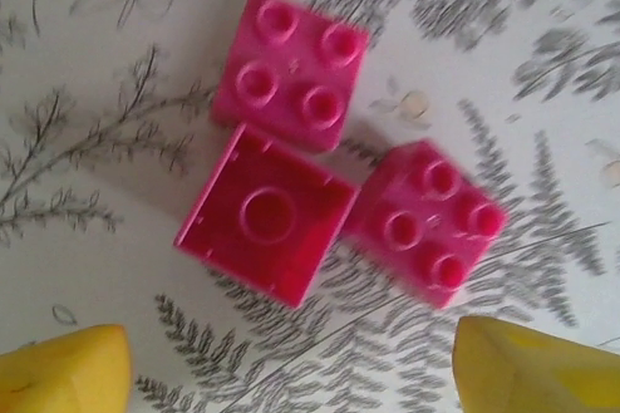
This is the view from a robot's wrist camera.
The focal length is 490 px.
Which half of the picture would contain the pink lego located at column 419, row 219, right or left, after a flip that keeps the top and bottom edges where they are? Answer in JSON.
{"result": "left"}
To push the magenta-pink lego located at column 294, row 64 closer to the pink lego located at column 419, row 219, which way in the camera image should the gripper shove it, right or left? Answer in JSON.
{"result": "right"}
Compared with the magenta-pink lego located at column 294, row 64, does the pink lego located at column 419, row 219 have more room between it and the photo's top edge? Answer in JSON.
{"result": "yes"}
